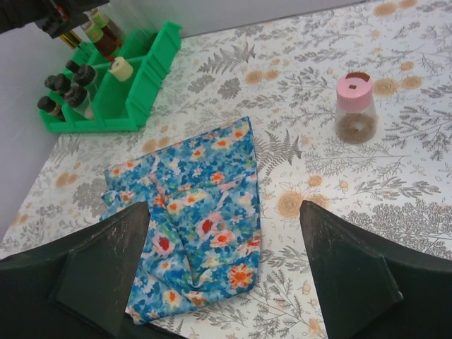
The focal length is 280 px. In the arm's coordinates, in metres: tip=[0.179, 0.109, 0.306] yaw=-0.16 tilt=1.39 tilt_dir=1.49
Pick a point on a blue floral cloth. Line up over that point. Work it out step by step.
Blue floral cloth: at (196, 183)
Spot straight below the gripper: (310, 280)
Gap right in the image ≈ -0.185 m
Gap up in the image ≈ 0.183 m
Image right, in the arm's axes = (cos(yaw), sin(yaw)) = (cos(-0.16), sin(-0.16)) = (0.987, -0.159)
Image up, in the arm's axes = (-sin(yaw), cos(yaw)) = (0.159, 0.987)
Move = gap right * image right + gap up * image up = -0.185 * (0.987, -0.159) + 0.183 * (0.159, 0.987) = (-0.153, 0.210) m
New position = tip + move = (0.179, 0.109) + (-0.153, 0.210) = (0.026, 0.319) m
Distance to move = sqrt((-0.153)^2 + 0.210^2) = 0.260 m
Already lined up (within 0.02 m)? 0.260 >= 0.02, so no
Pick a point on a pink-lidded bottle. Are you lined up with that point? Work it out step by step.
Pink-lidded bottle: at (357, 118)
Spot straight below the gripper: (310, 280)
Gap right in the image ≈ 0.107 m
Gap up in the image ≈ 0.211 m
Image right, in the arm's axes = (cos(yaw), sin(yaw)) = (cos(-0.16), sin(-0.16)) = (0.987, -0.159)
Image up, in the arm's axes = (-sin(yaw), cos(yaw)) = (0.159, 0.987)
Move = gap right * image right + gap up * image up = 0.107 * (0.987, -0.159) + 0.211 * (0.159, 0.987) = (0.139, 0.191) m
New position = tip + move = (0.179, 0.109) + (0.139, 0.191) = (0.318, 0.300) m
Distance to move = sqrt(0.139^2 + 0.191^2) = 0.236 m
Lined up (within 0.02 m)? 0.236 >= 0.02, so no
